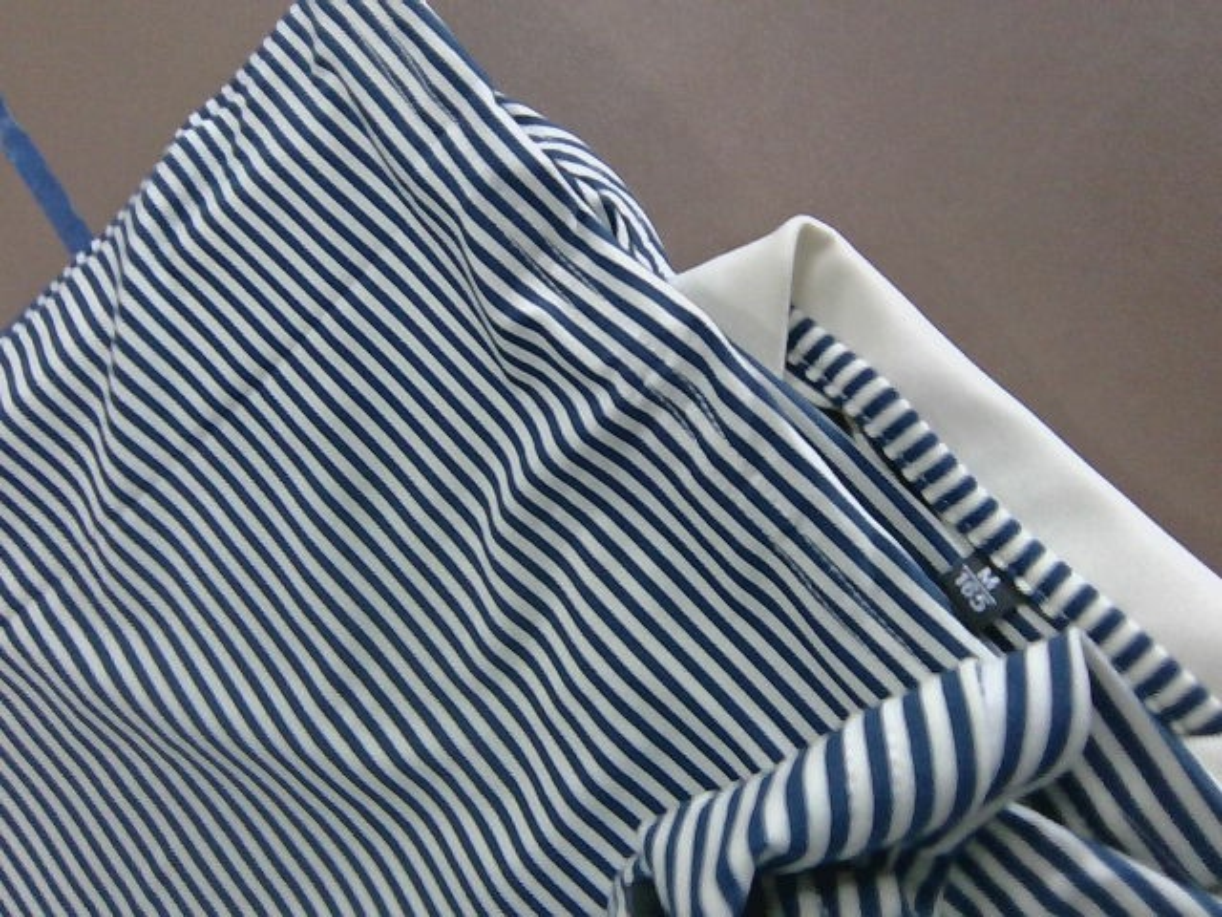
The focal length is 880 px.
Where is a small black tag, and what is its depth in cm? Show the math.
Pixel: (982, 593)
Endpoints: (955, 564), (997, 617)
Span in pixels = sqrt((997 - 955)^2 + (617 - 564)^2) = 68 px
Real span ≈ 1.5 cm
Depth = focal length * real span / span in pixels = 880 * 1.5 / 68 = 19.4 cm
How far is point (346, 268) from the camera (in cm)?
23.9
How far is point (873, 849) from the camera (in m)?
0.169
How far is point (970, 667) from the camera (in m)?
0.175
